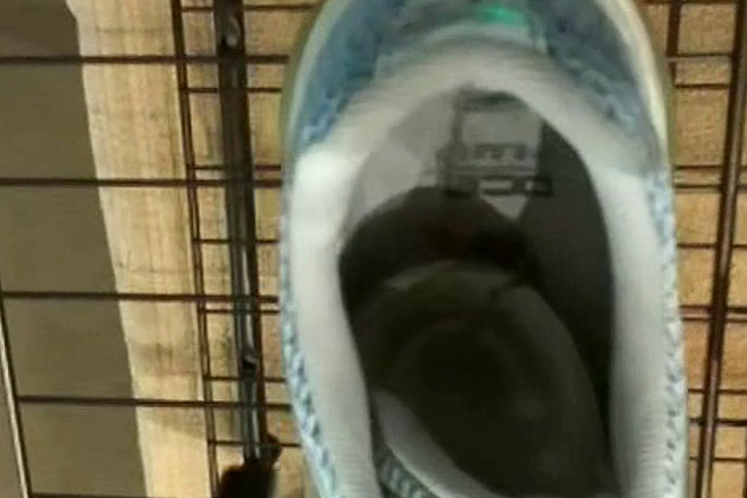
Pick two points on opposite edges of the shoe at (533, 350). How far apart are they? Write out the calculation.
Physical span ≈ 6.9 cm
Edge pixels: (287, 369), (680, 339)
Span in pixels = √((680 - 287)² + (369 - 339)²) = 394 px
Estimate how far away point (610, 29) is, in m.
0.20
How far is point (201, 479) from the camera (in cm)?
67.1
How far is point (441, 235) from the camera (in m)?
0.25
